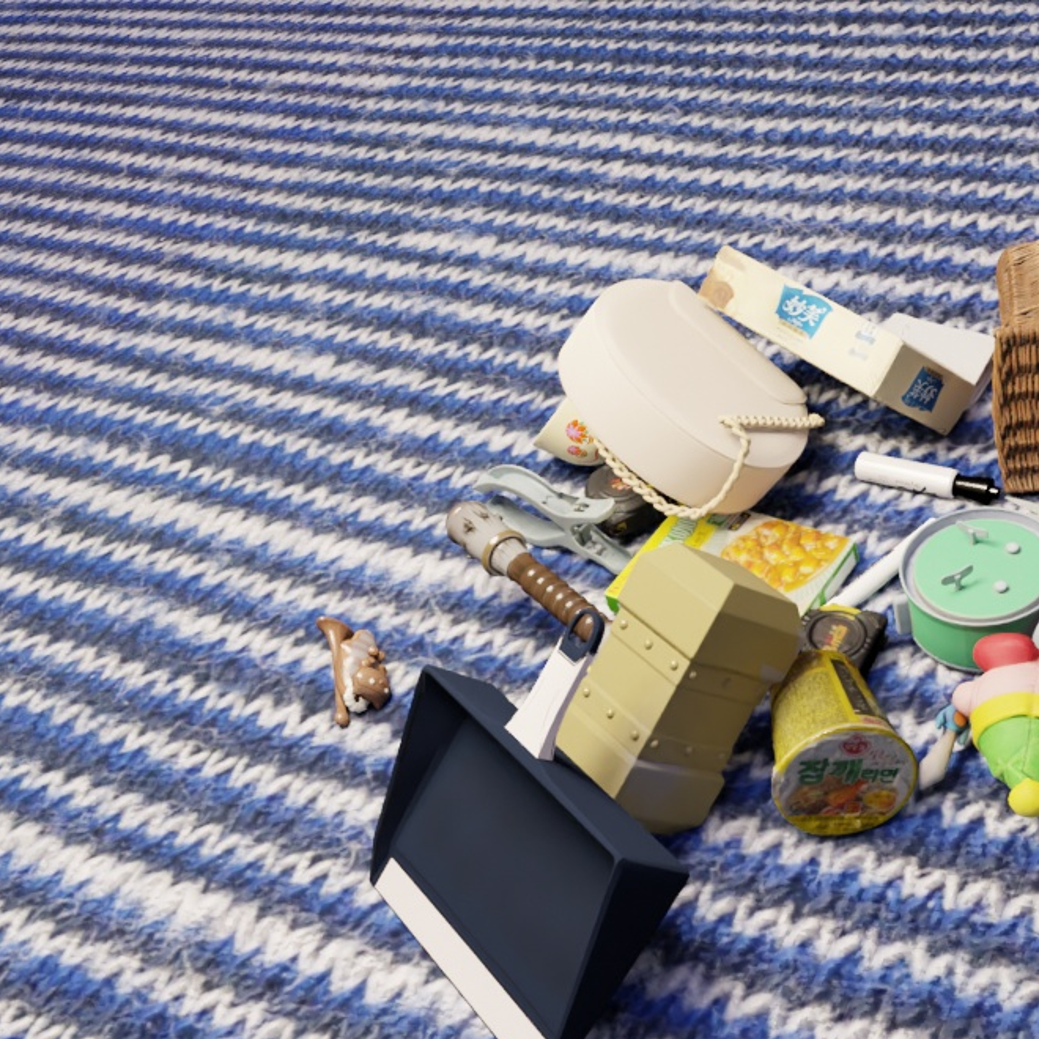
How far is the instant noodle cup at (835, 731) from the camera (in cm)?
100.9
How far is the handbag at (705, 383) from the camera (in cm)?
121.1
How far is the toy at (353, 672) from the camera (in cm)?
118.3
